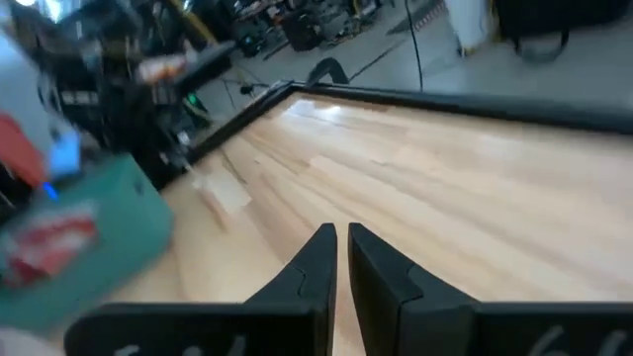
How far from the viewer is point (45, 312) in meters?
0.435

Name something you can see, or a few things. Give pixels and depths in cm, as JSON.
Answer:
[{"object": "bin", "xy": [109, 227], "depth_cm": 42.0}, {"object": "bags", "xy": [49, 242], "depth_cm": 45.4}]

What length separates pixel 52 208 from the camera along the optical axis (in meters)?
0.543

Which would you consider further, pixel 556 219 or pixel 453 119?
pixel 453 119

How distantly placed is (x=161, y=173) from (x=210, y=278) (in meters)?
0.406

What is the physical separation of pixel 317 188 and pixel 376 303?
0.349 m

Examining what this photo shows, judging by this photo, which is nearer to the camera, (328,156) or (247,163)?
(328,156)

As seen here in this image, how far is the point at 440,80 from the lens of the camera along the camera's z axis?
2398mm

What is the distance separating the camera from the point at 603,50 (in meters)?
1.759

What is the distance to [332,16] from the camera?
15.069ft

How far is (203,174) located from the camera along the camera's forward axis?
2.160 ft

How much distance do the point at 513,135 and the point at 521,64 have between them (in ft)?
7.134

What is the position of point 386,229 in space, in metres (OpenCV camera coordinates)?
(0.070, 0.048, 0.309)

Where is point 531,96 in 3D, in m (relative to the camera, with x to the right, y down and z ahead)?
(1.215, -0.466, 1.769)

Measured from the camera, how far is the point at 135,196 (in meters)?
0.460

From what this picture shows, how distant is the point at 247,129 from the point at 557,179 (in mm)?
611

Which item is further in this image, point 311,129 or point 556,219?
point 311,129

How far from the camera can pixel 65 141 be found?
1122 millimetres
